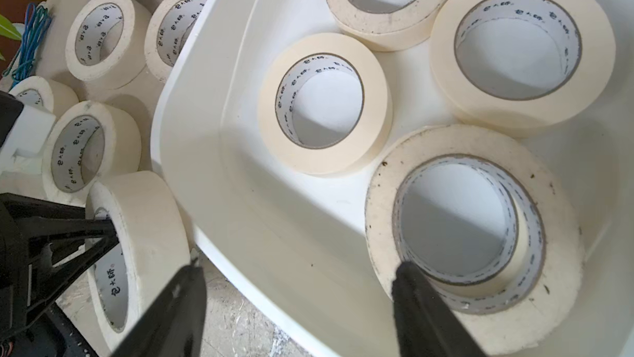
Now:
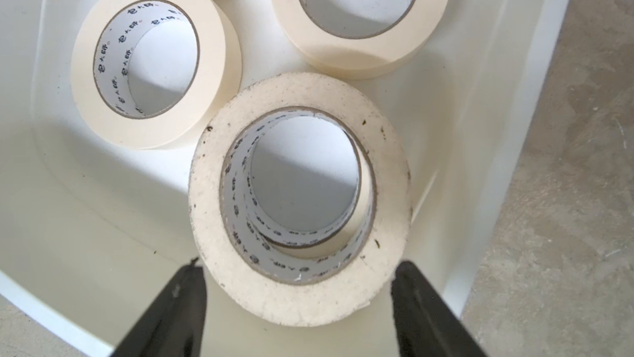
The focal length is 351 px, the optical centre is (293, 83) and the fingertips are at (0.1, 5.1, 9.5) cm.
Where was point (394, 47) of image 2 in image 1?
[554, 110]
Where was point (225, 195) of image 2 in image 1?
[396, 222]
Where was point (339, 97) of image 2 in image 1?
[507, 151]
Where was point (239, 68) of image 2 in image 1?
[391, 116]
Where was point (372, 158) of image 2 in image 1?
[541, 209]
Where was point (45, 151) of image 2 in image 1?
[226, 165]
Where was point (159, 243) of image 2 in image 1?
[315, 258]
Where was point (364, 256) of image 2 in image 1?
[533, 299]
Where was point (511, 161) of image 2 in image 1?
out of view
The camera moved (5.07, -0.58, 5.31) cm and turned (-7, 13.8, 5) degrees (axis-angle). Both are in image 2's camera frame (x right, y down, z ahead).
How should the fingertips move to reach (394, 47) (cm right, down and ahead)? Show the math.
In image 1: (554, 110)
Lens distortion: small
Corrected for the turn = (554, 110) rotated by (7, -13.8, -5) degrees = (441, 50)
Disparity in x = 441 − 394 = 47 px
Pixels from centre = 441 − 293 = 148 px
Depth = (focal length × move right − pixels from centre × move ahead) / disparity = (351 × 5.07 − 148 × 5.31) / 47 = (1779.57 − 785.88) / 47 = 993.69 / 47 = 21.1 cm
Right of the camera = (x − centre x) × depth / focal length = (394 − 293) × 21.1 / 351 = 6.1 cm
Down from the camera = (y − centre y) × depth / focal length = (47 − 83) × 21.1 / 351 = -2.2 cm
From the fingertips = (right, down, depth) − fingertips = (6.1, -2.2, 21.1) − (0.1, 5.1, 9.5) = (6.0, -7.3, 11.6) cm
Would closing now pinch that exact spot? no
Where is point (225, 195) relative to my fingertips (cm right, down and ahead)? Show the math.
In image 1: (396, 222)
Lens distortion: small
Corrected for the turn = (396, 222) rotated by (7, -13.8, -5) degrees = (315, 165)
Disparity in x = 315 − 225 = 90 px
Pixels from centre = 315 − 293 = 22 px
Depth = (focal length × move right − pixels from centre × move ahead) / disparity = (351 × 5.07 − 22 × 5.31) / 90 = (1779.57 − 116.82) / 90 = 1662.75 / 90 = 18.5 cm
Right of the camera ≈ -3.6 cm
Down from the camera ≈ 5.5 cm
From the fingertips = (right, down, depth) − fingertips = (-3.6, 5.5, 18.5) − (0.1, 5.1, 9.5) = (-3.7, 0.4, 9.0) cm
Would closing now pinch that exact spot? no
